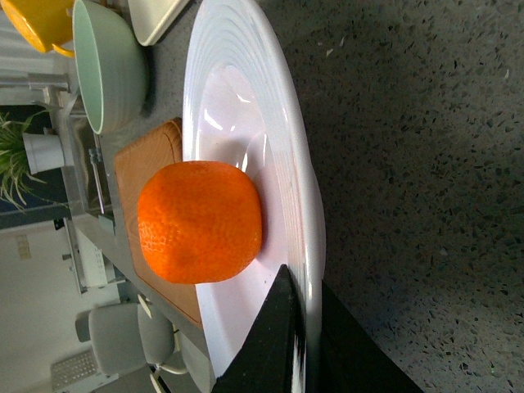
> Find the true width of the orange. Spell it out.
six centimetres
